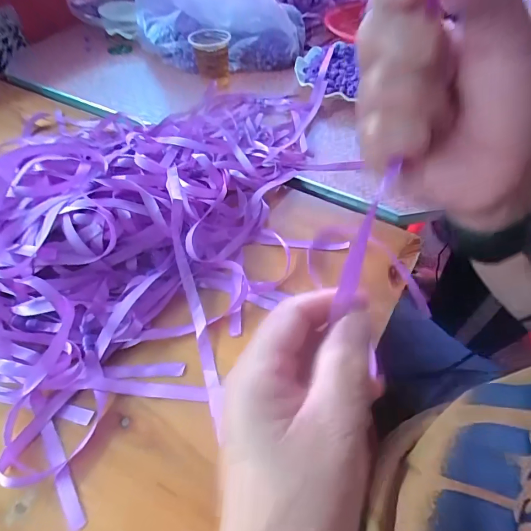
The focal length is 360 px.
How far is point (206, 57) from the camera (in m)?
0.554
